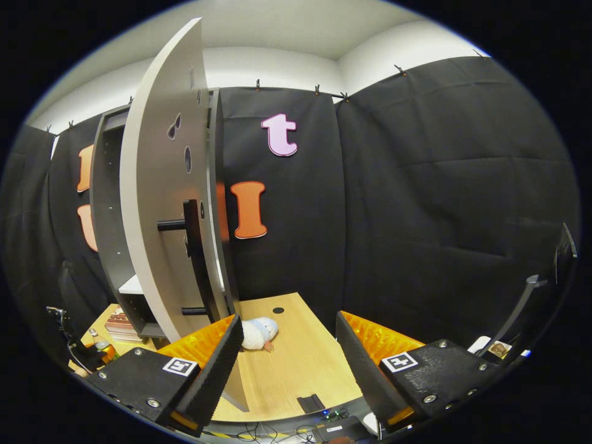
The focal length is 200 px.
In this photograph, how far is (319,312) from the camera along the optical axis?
1.552 ft

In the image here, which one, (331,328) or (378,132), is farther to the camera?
(331,328)

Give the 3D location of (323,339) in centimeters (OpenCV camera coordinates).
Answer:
(4.5, 20.3, 25.2)

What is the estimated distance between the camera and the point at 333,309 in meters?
0.483

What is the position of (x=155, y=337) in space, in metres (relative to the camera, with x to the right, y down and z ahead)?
(-0.194, 0.183, 0.177)

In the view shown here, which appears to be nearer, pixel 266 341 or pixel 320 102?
pixel 266 341

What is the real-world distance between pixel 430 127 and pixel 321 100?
0.969 feet

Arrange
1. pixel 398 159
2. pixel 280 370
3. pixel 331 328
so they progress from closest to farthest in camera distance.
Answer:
1. pixel 280 370
2. pixel 398 159
3. pixel 331 328

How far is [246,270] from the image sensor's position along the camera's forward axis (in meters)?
0.410

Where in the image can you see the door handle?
(197, 259)

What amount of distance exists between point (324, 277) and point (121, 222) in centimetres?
43.4

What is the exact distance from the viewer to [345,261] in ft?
1.555

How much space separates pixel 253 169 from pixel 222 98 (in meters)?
0.218

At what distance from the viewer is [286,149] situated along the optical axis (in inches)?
15.94

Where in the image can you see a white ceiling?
[284, 37]

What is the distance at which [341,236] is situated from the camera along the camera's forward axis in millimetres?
460

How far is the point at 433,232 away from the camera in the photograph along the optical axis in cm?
27.0

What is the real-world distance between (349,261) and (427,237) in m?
0.218

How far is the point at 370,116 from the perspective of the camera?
0.359 metres

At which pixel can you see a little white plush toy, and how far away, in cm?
[259,333], 24.2 cm
